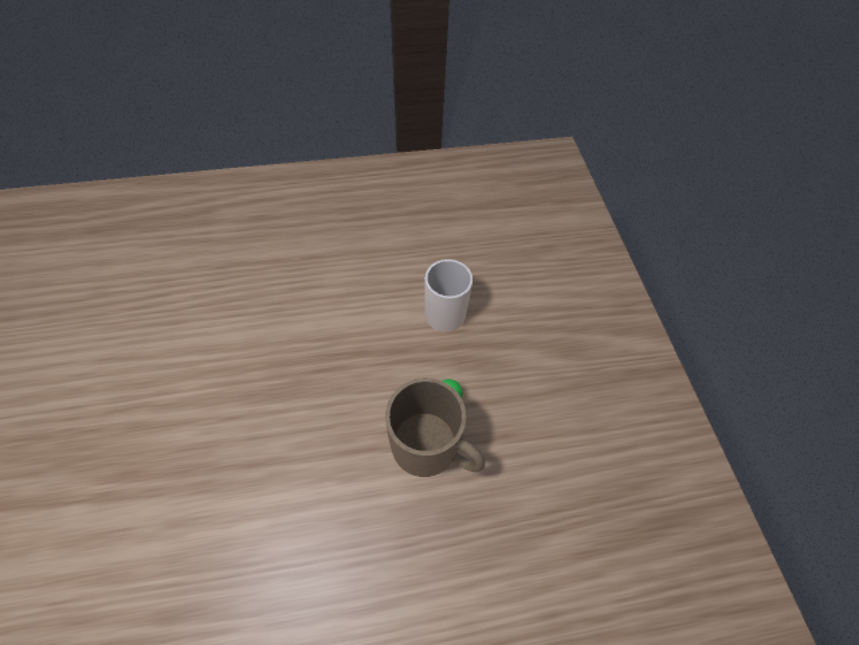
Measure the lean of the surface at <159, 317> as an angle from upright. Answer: roughly 90°
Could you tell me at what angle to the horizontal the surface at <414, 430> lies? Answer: roughly 0°
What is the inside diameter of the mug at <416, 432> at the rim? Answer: roughly 6.5 cm
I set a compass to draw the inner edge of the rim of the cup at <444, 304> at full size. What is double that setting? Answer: roughly 4.7 cm
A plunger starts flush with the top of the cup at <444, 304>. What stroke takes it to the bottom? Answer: roughly 7.1 cm
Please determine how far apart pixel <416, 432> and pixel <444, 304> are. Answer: roughly 14.0 cm
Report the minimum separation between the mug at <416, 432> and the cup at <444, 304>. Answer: roughly 9.9 cm
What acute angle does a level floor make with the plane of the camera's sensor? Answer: roughly 31°
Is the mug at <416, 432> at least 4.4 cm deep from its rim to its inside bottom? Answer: yep
